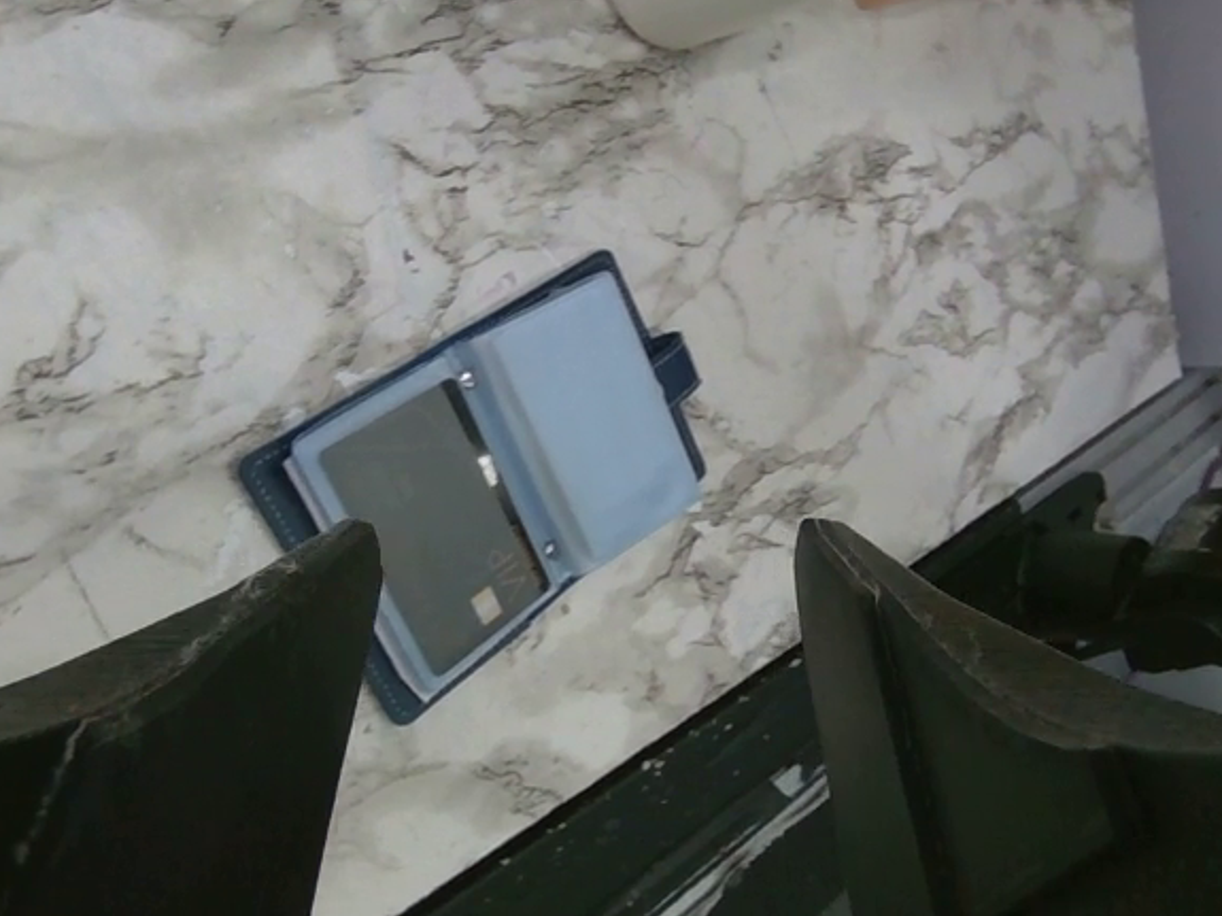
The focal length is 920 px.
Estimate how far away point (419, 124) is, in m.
0.31
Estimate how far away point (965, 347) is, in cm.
51.4
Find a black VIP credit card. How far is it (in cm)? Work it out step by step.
Position in the image: (411, 470)
Opposite edges: (385, 418), (496, 630)
Apparent size = √((496 - 385)² + (630 - 418)²) = 239 px
True size ≈ 8.3 cm
Depth = focal length · true size / apparent size = 920 · 8.3 / 239 = 31.9 cm
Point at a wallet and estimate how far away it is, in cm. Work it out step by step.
Position in the image: (511, 455)
Opposite edges: (423, 350), (571, 584)
Apparent size = √((571 - 423)² + (584 - 350)²) = 277 px
True size ≈ 10.2 cm
Depth = focal length · true size / apparent size = 920 · 10.2 / 277 = 33.9 cm
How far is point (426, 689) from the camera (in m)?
0.30
